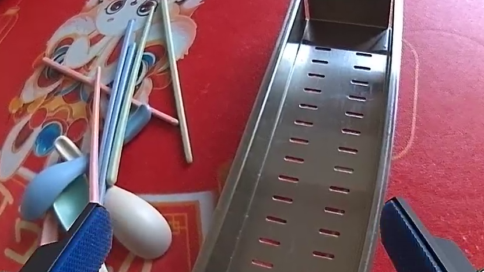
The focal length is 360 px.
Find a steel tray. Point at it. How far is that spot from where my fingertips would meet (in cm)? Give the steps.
Where the fingertips would meet: pixel (245, 211), depth: about 12.9 cm
Steel tray: pixel (392, 87), depth: about 23.2 cm
Forward = object depth - fingertip depth = 23.2 - 12.9 = 10.3 cm
Right of the fingertips: about 10.2 cm
Down from the fingertips: about -5.4 cm
Total distance = sqrt(forward^2 + right^2 + down^2) = sqrt(10.3^2 + 10.2^2 + (-5.4)^2) = 15.5 cm
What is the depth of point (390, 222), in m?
0.109
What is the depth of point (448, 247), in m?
0.084
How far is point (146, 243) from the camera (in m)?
0.235
